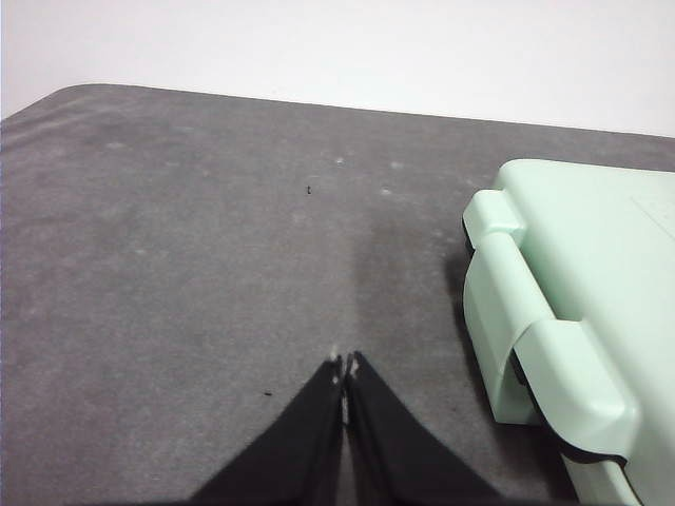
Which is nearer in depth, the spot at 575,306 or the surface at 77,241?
spot at 575,306
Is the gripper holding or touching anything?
No, the gripper doesn't appear to be holding anything.
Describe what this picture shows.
Dark gripper fingers reach in from the bottom edge over a mostly bare dark grey surface, with a pale green, rounded object on the right and a plain white background behind.
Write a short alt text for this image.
Pale green object on a dark grey surface
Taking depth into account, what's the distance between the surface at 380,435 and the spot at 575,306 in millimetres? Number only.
162
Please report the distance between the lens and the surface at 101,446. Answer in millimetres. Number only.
219
